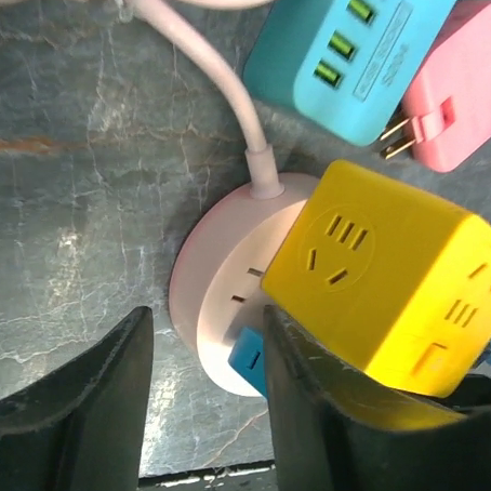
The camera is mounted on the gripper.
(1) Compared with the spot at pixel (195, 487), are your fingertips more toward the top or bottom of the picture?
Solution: The fingertips are nearer the top of the picture than the spot at pixel (195, 487).
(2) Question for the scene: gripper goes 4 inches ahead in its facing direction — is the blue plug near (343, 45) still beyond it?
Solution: No
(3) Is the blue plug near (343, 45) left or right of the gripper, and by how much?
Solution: Probably 1.8 inches to the right.
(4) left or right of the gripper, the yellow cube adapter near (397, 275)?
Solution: Right, no doubt.
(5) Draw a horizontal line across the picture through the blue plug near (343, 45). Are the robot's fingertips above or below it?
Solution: The robot's fingertips appear below the blue plug near (343, 45) in the picture.
